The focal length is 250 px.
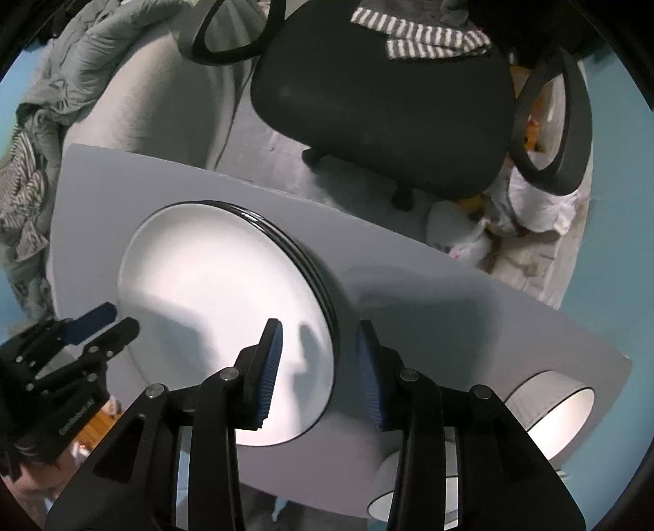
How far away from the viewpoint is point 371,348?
0.324ft

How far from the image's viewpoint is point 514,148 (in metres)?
0.277

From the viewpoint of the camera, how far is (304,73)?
0.323m

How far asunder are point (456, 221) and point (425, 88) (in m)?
0.462

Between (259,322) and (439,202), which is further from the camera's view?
(439,202)

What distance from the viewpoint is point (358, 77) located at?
0.313 metres

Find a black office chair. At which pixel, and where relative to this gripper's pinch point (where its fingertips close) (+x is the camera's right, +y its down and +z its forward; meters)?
(379, 102), offset (0.095, -0.288, 0.189)

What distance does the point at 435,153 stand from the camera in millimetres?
320

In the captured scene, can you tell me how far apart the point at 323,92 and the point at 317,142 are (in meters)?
0.085

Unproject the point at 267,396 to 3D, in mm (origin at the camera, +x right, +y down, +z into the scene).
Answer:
(-19, 48, 83)

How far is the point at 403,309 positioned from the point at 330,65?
39.0 centimetres

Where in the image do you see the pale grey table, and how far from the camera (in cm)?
(449,310), 15.3 cm

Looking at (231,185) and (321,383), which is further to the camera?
(231,185)

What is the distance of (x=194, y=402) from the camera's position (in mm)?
69

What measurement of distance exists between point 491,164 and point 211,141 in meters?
0.856

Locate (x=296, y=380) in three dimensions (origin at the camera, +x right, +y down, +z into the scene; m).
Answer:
(-0.014, 0.074, 0.149)

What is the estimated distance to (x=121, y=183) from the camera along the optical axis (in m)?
0.183

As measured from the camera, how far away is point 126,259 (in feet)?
0.464

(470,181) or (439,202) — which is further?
(439,202)
